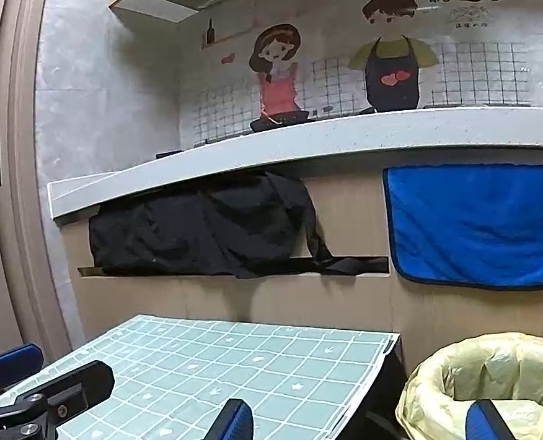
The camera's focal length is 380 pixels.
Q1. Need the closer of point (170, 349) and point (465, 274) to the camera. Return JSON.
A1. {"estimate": "point (465, 274)"}

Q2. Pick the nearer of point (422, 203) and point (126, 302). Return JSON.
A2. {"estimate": "point (422, 203)"}

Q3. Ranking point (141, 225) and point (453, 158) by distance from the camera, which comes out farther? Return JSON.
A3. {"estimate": "point (141, 225)"}

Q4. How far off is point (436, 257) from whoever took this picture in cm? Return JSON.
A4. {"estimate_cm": 50}

